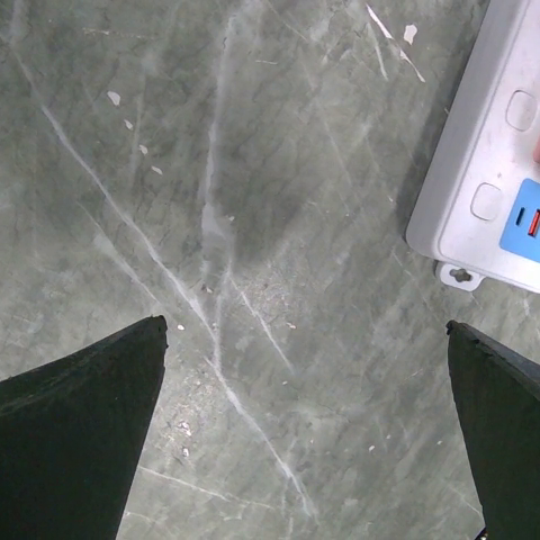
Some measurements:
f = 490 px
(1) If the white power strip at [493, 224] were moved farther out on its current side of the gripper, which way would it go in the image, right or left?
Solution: right
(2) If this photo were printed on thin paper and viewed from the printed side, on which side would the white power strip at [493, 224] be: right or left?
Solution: right
